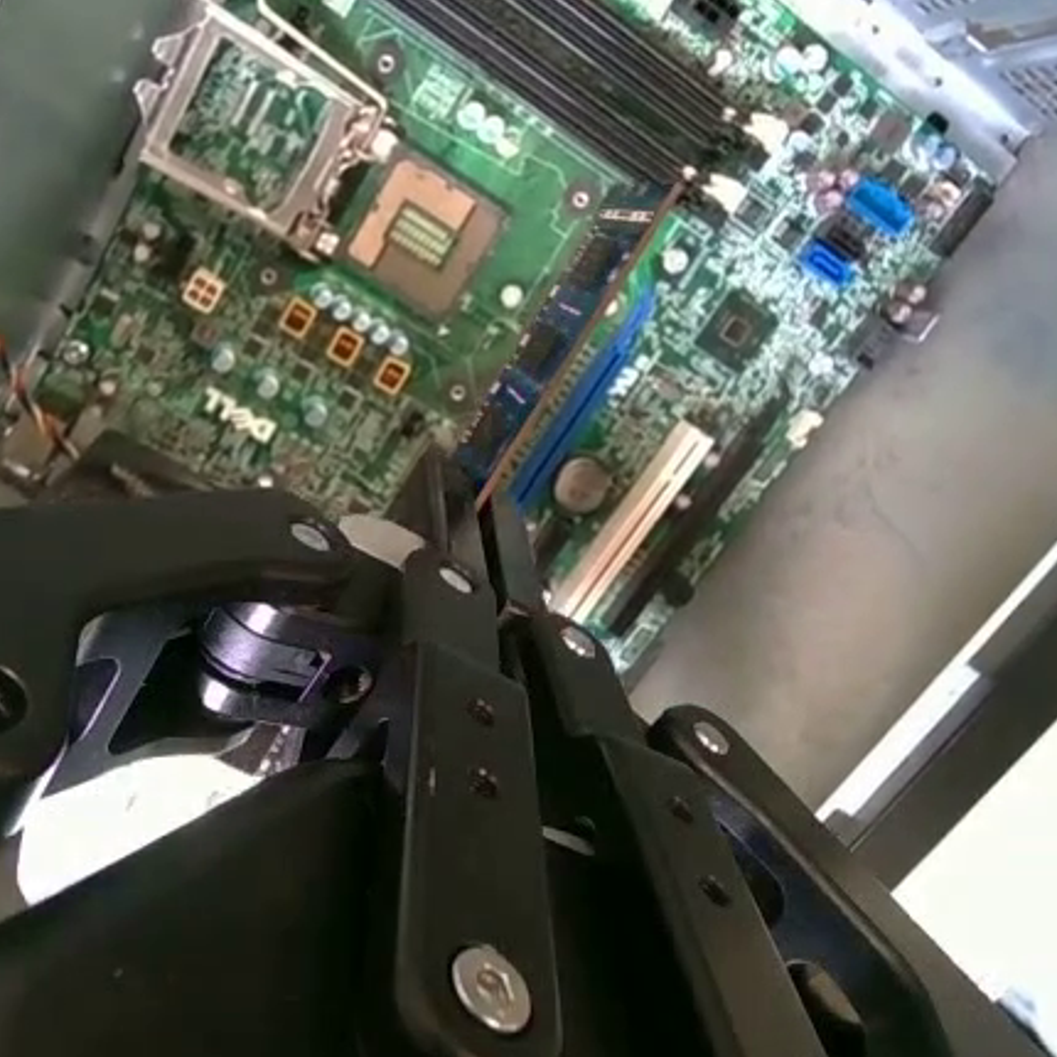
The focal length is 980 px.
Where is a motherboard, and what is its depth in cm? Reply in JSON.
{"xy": [709, 192], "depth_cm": 30.7}
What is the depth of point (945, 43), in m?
0.305
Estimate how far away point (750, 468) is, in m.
0.359
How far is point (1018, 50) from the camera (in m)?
0.285
